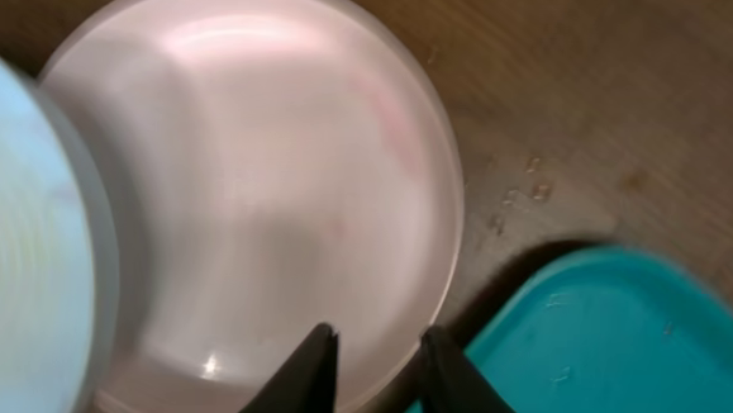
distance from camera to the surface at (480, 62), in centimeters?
Close to 18.0 cm.
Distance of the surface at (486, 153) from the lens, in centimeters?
Its depth is about 18.1 cm.
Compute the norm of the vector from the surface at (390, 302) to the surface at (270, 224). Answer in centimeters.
Somewhere around 6.2 cm.
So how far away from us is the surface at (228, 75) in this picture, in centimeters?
About 18.0 cm.
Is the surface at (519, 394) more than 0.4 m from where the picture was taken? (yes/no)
No.
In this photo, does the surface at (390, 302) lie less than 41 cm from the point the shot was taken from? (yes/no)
Yes.
